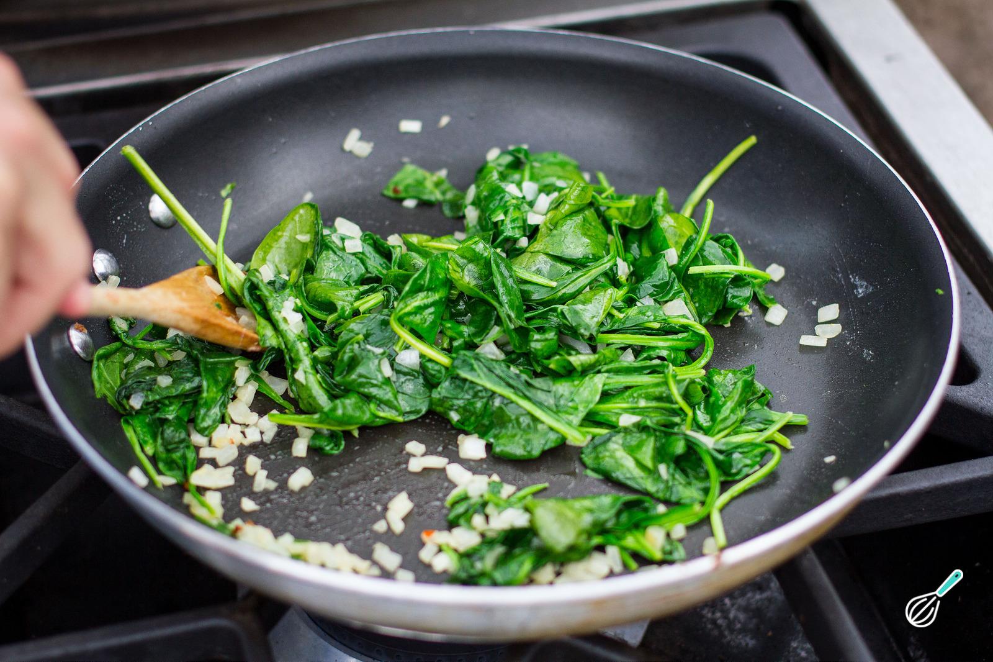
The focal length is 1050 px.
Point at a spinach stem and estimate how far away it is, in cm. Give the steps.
Location: (183, 215)
Edge pixels: (125, 145), (242, 286)
Apparent span = √((242 - 125)² + (286 - 145)²) = 183 px
Real span ≈ 6.2 cm
Depth = focal length × real span / apparent span = 1050 × 6.2 / 183 = 35.6 cm
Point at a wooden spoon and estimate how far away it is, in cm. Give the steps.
Location: (178, 308)
Edge pixels: (90, 290), (257, 336)
Apparent span = √((257 - 90)² + (336 - 290)²) = 173 px
Real span ≈ 5.4 cm
Depth = focal length × real span / apparent span = 1050 × 5.4 / 173 = 32.8 cm
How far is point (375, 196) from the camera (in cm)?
41.2
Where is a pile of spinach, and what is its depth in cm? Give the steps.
Location: (489, 346)
Edge pixels: (117, 321), (802, 420)
Apparent span = √((802 - 117)² + (420 - 321)²) = 692 px
Real span ≈ 22.7 cm
Depth = focal length × real span / apparent span = 1050 × 22.7 / 692 = 34.4 cm
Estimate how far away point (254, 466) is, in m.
0.326
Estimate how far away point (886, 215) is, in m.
0.353
